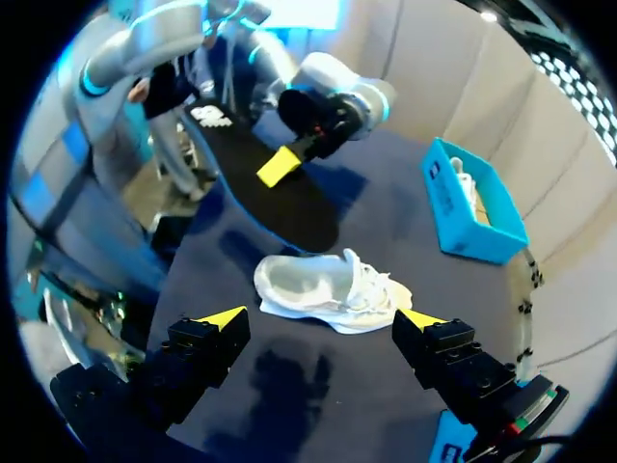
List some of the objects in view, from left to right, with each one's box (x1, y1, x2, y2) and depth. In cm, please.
1. black skateboard deck: [183, 99, 338, 254], 20.8 cm
2. white sneaker: [188, 188, 205, 203], 136.9 cm
3. white sneaker: [254, 249, 412, 334], 37.1 cm
4. blue shoe box: [421, 138, 529, 264], 41.5 cm

